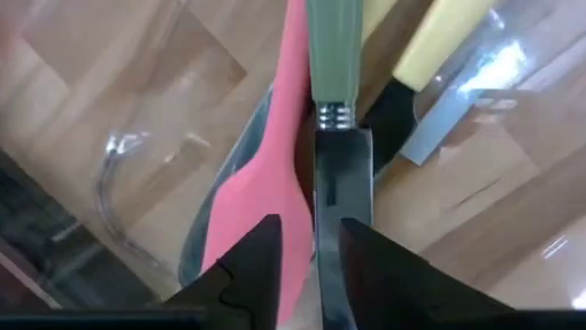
Is it the spot at <496, 125> or the spot at <28, 127> that's farther from the camera?
=> spot at <28, 127>
In terms of depth, which comes first from the camera: the spot at <32, 263> or the spot at <137, 18>?
=> spot at <137, 18>
Depth estimate for the spot at <92, 288>, please. [cm]
=> 14.6
From this vantage point, how far off is the spot at <172, 200>? [cm]
=> 14.1
